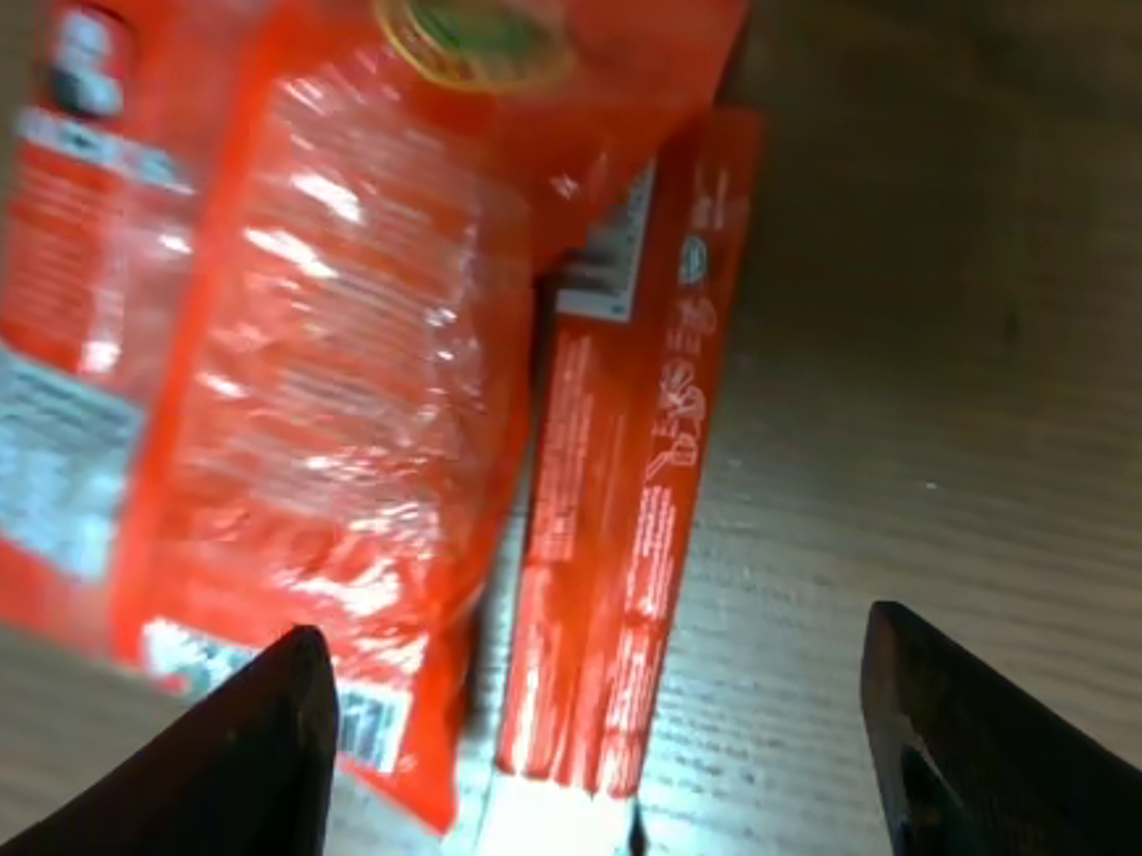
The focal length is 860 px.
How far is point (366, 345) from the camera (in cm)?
12.6
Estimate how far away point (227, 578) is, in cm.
13.3
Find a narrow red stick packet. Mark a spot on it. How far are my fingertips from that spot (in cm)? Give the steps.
Where the fingertips would meet: pixel (575, 692), depth ~ 9.5 cm
Narrow red stick packet: pixel (652, 277), depth ~ 14.6 cm
Ahead = object depth - fingertip depth = 14.6 - 9.5 = 5.1 cm
Right of the fingertips ~ 1.3 cm
Down from the fingertips ~ -5.2 cm
Total distance = sqrt(ahead**2 + right**2 + down**2) = sqrt(5.1**2 + 1.3**2 + (-5.2)**2) = 7.4 cm
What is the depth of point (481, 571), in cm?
13.8
